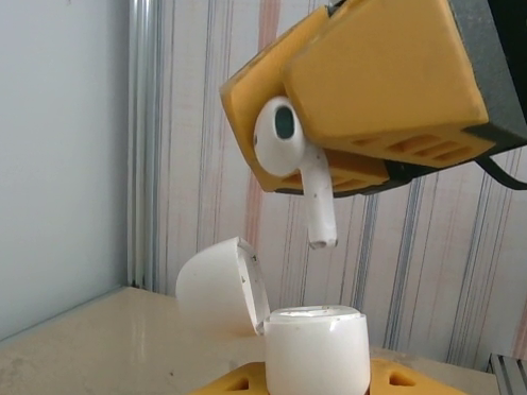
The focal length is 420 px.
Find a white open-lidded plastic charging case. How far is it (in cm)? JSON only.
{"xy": [317, 361], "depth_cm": 7.1}
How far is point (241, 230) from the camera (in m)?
0.828
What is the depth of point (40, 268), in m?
0.746
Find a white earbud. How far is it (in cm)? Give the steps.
Location: (284, 151)
Opposite edges: (262, 110), (336, 230)
Size in pixels = sqrt((336 - 262)**2 + (230 - 110)**2) = 141 px
True size ~ 2.9 cm
Depth = focal length * true size / size in pixels = 420 * 2.9 / 141 = 8.6 cm
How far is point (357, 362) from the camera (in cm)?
7.4
